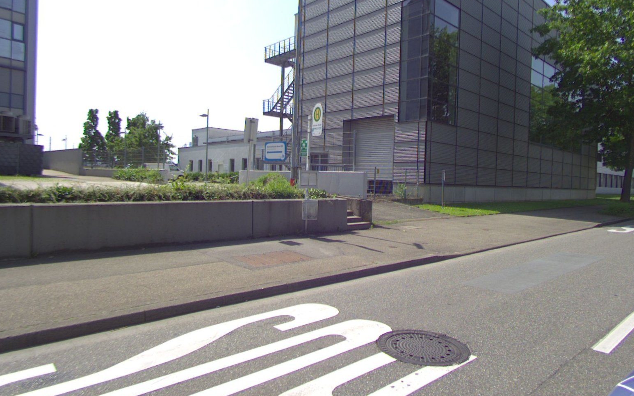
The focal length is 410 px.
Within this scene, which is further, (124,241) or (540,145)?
(540,145)

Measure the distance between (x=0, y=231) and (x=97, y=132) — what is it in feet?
244

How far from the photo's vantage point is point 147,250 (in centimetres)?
732

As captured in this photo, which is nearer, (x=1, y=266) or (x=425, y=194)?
(x=1, y=266)

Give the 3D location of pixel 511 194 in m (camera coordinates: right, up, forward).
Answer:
(13.81, 0.26, 29.41)

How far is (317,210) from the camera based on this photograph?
995cm

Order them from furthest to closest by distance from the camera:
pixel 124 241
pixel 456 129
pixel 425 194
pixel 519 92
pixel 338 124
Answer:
pixel 519 92 > pixel 338 124 > pixel 456 129 > pixel 425 194 > pixel 124 241

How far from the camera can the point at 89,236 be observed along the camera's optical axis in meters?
6.89

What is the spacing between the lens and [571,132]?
83.9 ft

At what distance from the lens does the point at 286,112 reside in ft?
113

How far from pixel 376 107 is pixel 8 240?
67.6 feet

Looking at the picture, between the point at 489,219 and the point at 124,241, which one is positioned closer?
the point at 124,241

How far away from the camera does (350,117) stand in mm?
25696

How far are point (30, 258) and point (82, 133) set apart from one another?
75.6 metres

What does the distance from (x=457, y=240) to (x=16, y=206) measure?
30.7ft

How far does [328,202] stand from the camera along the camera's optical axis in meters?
10.9

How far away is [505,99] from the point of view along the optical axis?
91.8 feet

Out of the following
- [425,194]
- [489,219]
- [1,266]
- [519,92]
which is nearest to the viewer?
[1,266]

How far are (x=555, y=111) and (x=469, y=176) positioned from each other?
9.26m

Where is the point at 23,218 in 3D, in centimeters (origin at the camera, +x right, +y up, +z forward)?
(-460, -32, 624)

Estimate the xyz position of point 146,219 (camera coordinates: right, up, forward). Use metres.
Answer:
(-3.20, -0.38, 7.55)

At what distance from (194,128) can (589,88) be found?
1912 inches

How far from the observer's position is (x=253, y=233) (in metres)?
9.23
